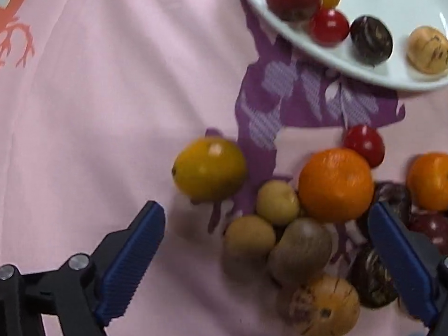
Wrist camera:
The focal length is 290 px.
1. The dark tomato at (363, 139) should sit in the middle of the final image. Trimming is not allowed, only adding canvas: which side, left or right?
right
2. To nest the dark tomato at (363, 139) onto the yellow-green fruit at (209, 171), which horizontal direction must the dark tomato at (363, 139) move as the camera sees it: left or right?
left
